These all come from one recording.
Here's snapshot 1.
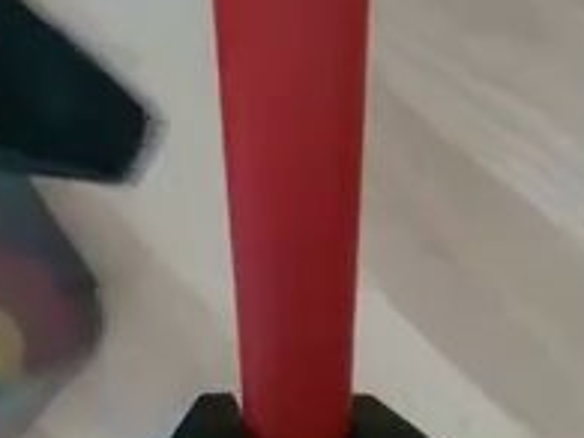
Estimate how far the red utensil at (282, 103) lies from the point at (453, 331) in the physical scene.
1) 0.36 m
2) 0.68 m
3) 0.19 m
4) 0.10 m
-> 3
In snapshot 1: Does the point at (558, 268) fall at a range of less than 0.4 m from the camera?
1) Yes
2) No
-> 1
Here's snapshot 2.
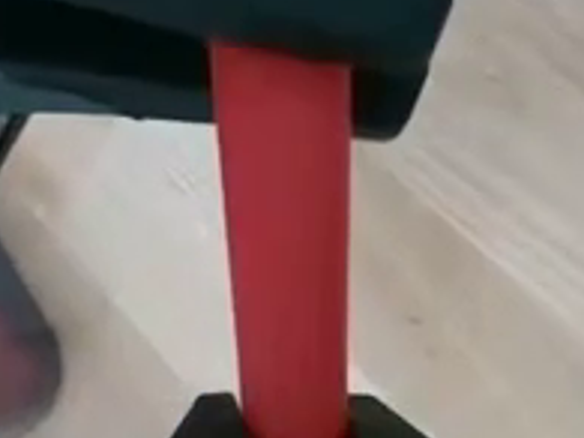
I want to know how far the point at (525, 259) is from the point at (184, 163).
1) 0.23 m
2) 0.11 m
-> 2
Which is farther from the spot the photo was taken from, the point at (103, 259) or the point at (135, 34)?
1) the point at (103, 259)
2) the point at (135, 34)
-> 1
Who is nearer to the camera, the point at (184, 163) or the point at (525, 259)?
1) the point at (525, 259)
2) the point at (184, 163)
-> 1
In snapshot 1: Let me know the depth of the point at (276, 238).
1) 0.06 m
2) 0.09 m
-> 2
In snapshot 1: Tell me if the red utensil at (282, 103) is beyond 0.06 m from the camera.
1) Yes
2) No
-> 1
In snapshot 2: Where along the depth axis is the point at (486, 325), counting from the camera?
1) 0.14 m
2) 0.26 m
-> 2
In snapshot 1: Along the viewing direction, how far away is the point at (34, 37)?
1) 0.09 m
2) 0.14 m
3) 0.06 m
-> 2
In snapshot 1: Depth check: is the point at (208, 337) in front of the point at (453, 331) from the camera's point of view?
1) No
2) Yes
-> 1
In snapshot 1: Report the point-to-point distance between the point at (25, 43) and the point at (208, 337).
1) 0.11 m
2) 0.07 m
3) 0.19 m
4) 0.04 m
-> 3
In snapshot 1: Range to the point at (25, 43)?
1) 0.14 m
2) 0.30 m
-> 1
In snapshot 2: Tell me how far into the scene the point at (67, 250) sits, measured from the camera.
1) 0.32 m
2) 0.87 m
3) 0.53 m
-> 1
